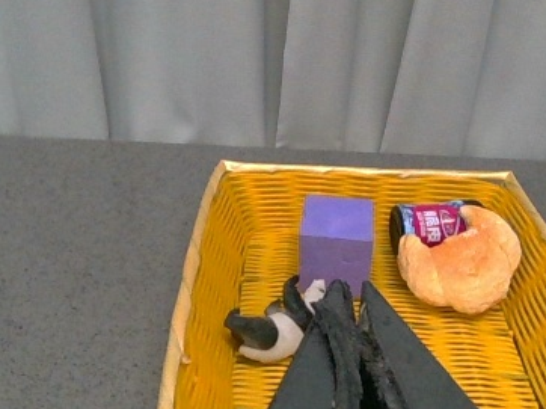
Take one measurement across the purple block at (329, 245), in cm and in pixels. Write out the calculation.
Real span ~ 5.4 cm
Endpoints: (301, 243), (371, 249)
Span in the image = sqrt((371 - 301)**2 + (249 - 243)**2) = 70 px
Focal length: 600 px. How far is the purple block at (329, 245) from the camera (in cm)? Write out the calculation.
Depth = focal length * real span / span in the image = 600 * 5.4 / 70 = 46.3 cm
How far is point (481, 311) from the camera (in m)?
0.464
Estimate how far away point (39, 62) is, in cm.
65.3
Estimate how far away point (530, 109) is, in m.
0.694
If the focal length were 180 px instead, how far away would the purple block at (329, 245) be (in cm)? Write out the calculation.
Depth = focal length * real span / span in the image = 180 * 5.4 / 70 = 13.9 cm
